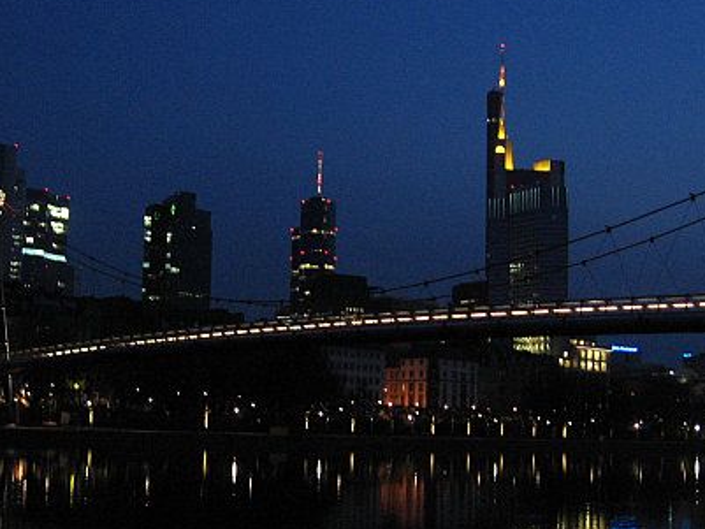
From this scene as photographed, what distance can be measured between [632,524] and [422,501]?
8.24 m

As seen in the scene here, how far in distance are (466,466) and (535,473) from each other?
6706 mm

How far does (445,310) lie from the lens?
65.1 meters

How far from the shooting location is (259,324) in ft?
257

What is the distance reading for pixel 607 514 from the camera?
1540 inches

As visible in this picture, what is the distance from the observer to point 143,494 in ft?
129

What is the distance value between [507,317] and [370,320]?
33.7 feet

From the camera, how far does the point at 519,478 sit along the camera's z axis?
6044 cm

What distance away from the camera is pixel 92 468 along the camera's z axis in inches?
2085

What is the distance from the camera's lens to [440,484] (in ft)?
174

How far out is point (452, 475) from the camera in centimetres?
6120

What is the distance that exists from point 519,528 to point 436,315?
3190cm

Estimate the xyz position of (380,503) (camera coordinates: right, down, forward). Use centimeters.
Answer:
(86, 732, 4026)

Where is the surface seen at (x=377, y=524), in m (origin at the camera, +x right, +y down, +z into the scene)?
(0.61, 6.45, 32.56)

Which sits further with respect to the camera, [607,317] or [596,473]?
[596,473]

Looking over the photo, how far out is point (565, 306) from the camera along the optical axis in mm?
58873

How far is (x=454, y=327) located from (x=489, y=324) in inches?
87.5

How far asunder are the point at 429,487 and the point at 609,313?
11968mm

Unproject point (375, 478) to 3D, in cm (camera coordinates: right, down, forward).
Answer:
(96, 896, 5493)
